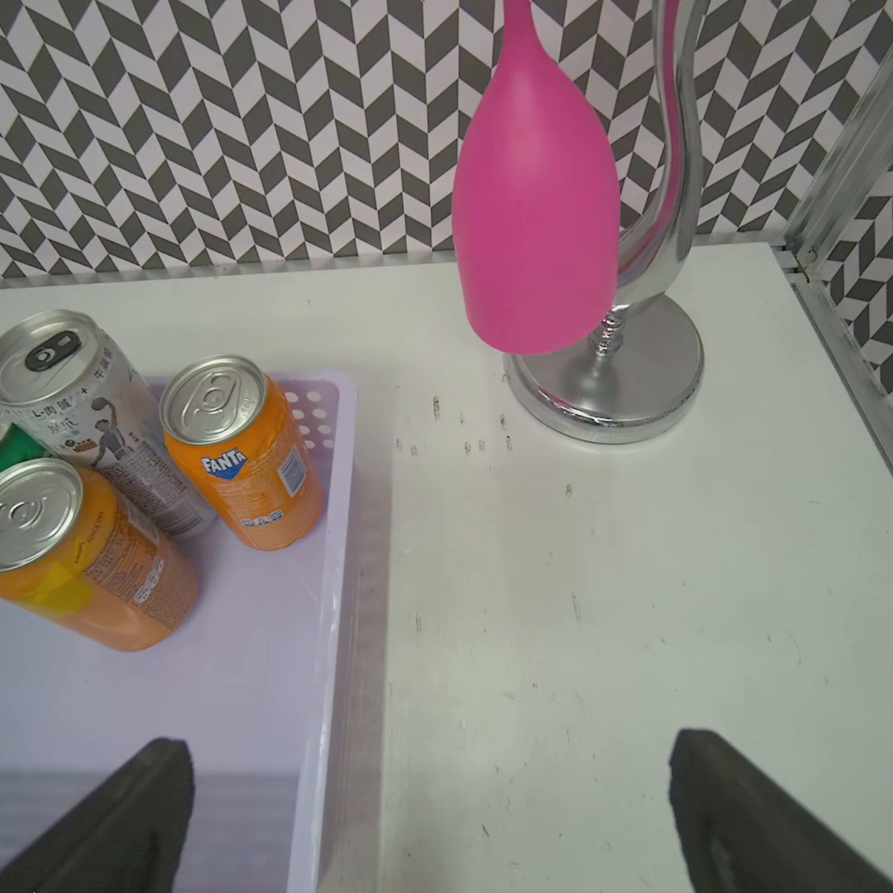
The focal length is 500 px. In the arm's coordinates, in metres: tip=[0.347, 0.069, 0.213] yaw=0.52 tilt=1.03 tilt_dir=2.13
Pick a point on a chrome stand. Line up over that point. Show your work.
Chrome stand: pixel (607, 388)
Where the gripper would land: (425, 789)
Offset right in the picture: about 0.138 m
Offset up in the picture: about 0.235 m
Picture right, in the arm's axes = (cos(yaw), sin(yaw)) = (cos(0.52), sin(0.52)) = (0.868, 0.497)
Picture up, in the arm's axes = (-sin(yaw), cos(yaw)) = (-0.497, 0.868)
Move = offset right * picture right + offset up * picture up = 0.138 * (0.868, 0.497) + 0.235 * (-0.497, 0.868) = (0.003, 0.273) m
New position = tip + move = (0.347, 0.069) + (0.003, 0.273) = (0.350, 0.342) m
Length of the move = sqrt(0.003^2 + 0.273^2) = 0.273 m
Already lined up (within 0.02 m)? 0.273 >= 0.02, so no
